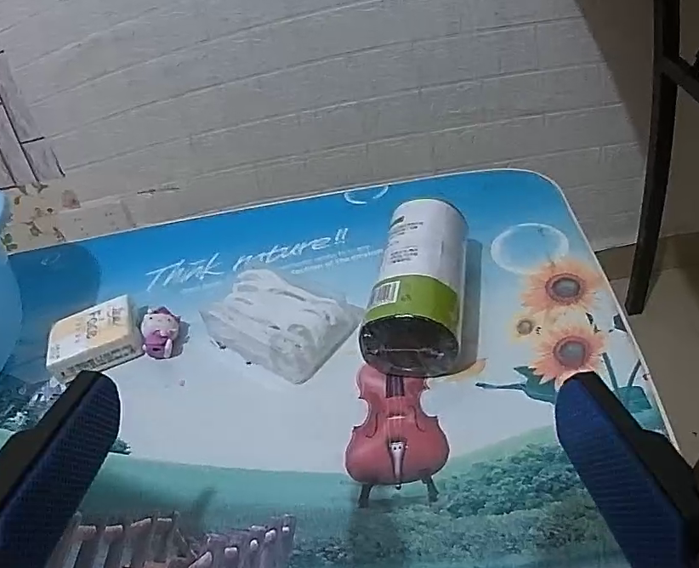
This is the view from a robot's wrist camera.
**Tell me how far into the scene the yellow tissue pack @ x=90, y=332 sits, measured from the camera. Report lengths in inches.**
12.0 inches

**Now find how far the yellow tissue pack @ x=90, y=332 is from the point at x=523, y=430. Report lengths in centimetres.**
25.9 centimetres

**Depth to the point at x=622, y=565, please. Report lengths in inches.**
6.3 inches

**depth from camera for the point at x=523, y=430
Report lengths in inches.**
8.7 inches

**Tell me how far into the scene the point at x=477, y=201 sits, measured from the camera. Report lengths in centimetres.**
36.3 centimetres

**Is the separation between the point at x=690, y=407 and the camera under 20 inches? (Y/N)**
N

